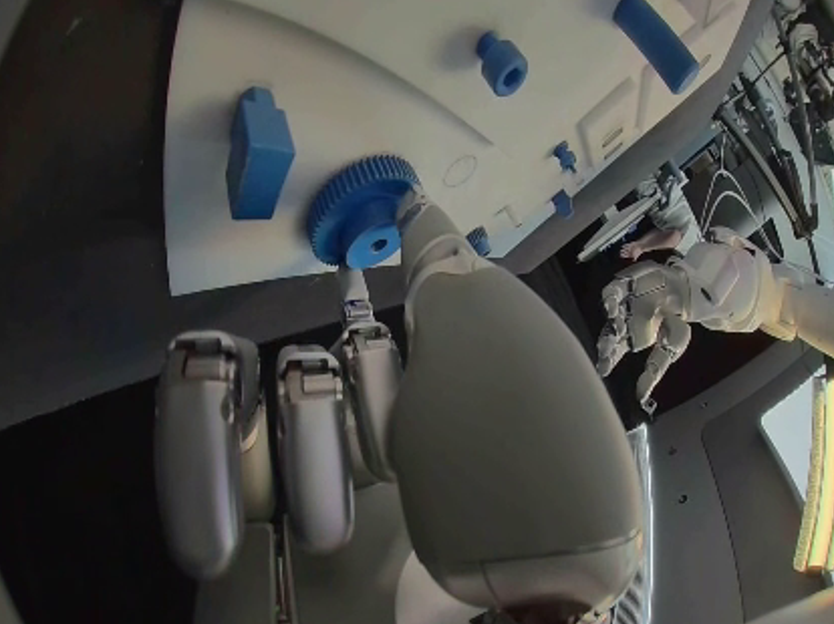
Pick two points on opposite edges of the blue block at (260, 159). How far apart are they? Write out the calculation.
True size ≈ 3.1 cm
Opposite edges: (254, 220), (268, 92)
Size in the image = √((268 − 254)² + (220 − 92)²) = 129 px
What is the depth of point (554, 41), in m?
0.081
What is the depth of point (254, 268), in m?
0.137
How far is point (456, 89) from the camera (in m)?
0.085
